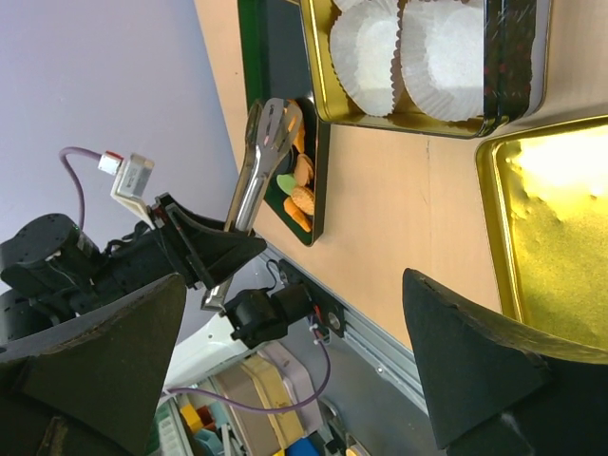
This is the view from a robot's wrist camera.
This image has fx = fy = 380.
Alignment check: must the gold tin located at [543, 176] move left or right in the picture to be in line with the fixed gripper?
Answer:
left
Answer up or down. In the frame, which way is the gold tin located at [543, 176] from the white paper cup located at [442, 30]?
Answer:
down
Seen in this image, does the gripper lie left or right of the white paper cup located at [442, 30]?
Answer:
left
